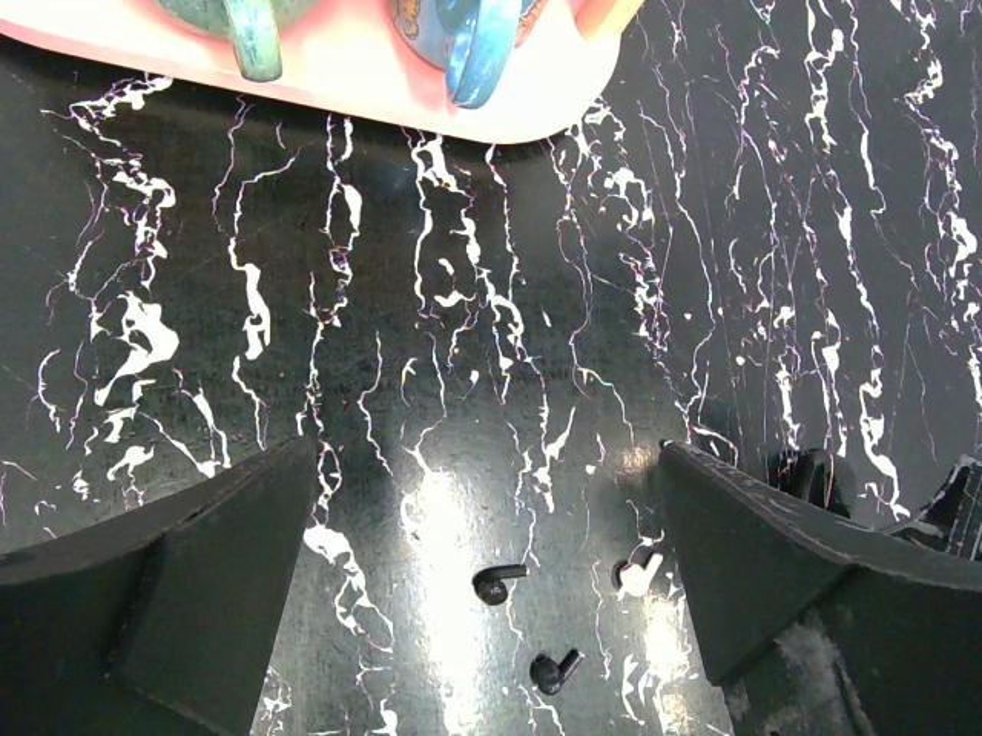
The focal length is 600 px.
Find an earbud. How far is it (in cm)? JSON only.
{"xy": [488, 581], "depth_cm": 32.8}
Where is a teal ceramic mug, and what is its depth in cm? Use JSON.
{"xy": [250, 23], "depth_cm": 24.6}
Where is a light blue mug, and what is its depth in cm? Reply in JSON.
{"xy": [482, 46], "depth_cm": 26.0}
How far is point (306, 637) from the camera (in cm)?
30.4
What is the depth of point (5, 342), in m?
0.285
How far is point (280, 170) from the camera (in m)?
0.337
